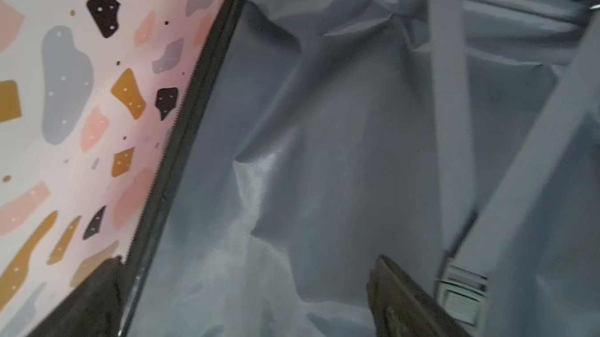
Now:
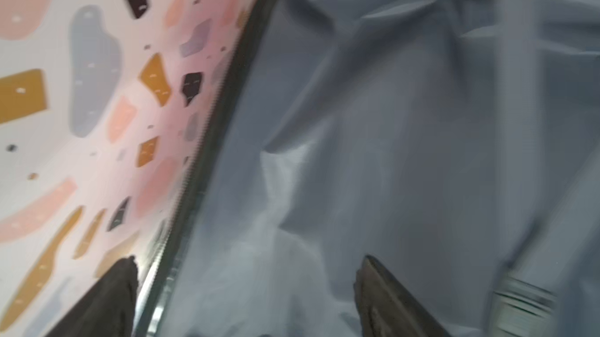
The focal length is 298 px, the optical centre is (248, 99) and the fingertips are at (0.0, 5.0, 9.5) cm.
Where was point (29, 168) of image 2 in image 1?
[3, 170]
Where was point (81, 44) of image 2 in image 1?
[53, 59]
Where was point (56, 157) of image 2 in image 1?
[29, 162]
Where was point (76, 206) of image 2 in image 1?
[50, 211]
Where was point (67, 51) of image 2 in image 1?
[39, 65]
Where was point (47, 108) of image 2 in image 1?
[20, 115]
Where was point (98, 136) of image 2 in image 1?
[71, 144]
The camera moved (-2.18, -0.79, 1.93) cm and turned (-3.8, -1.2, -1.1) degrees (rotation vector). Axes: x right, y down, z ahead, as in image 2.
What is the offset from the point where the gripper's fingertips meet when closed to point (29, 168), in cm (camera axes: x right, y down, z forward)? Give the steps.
Match in image 1: (3, 170)
Lens distortion: small
Without the rotation = (3, 170) rotated by (3.8, 1.2, 1.1) degrees = (15, 144)
Disparity in y = 144 - 168 = -24 px
Pixels from centre = 144 - 99 = 45 px
Depth = (focal length * move down - pixels from centre * move ahead) / disparity = (298 * (-0.79) - 45 * 1.93) / (-24) = (-235.42 - 86.85) / (-24) = -322.27 / (-24) = 13.4 cm
Right of the camera ≈ -9.9 cm
Down from the camera ≈ 2.9 cm
Offset = (right, down, depth) - fingertips = (-9.9, 2.9, 13.4) - (0.0, 5.0, 9.5) = (-9.9, -2.1, 3.9) cm
Between the fingers? no
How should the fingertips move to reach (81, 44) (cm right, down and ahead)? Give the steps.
Match in image 1: (53, 59)
Lens distortion: small
Without the rotation = (53, 59) rotated by (3.8, 1.2, 1.1) degrees = (61, 36)
Disparity in x = 61 - 81 = -20 px
Pixels from centre = 61 - 248 = -187 px
Depth = (focal length * move right - pixels from centre * move ahead) / disparity = (298 * (-2.18) - (-187) * 1.93) / (-20) = (-649.64 - (-360.91)) / (-20) = -288.73 / (-20) = 14.4 cm
Right of the camera ≈ -8.1 cm
Down from the camera ≈ -2.5 cm
Offset = (right, down, depth) - fingertips = (-8.1, -2.5, 14.4) - (0.0, 5.0, 9.5) = (-8.1, -7.5, 4.9) cm
Between the fingers? no
